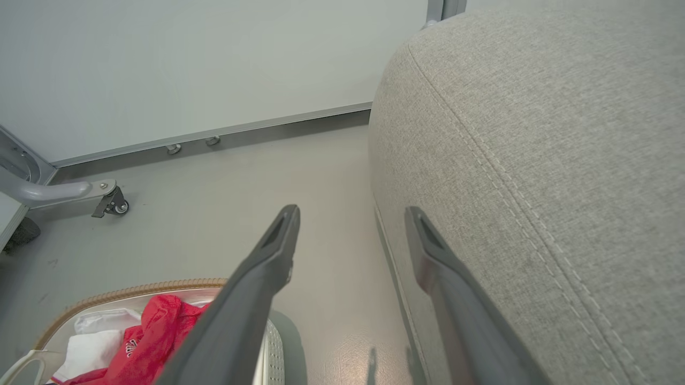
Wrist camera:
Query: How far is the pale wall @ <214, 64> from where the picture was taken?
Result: about 522 millimeters
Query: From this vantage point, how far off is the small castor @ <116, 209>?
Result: about 583 millimeters
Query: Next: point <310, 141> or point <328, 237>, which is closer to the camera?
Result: point <328, 237>
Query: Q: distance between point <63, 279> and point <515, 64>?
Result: about 832 millimeters
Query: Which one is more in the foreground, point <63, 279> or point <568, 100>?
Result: point <568, 100>
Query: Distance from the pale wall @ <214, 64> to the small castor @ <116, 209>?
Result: about 399 millimeters
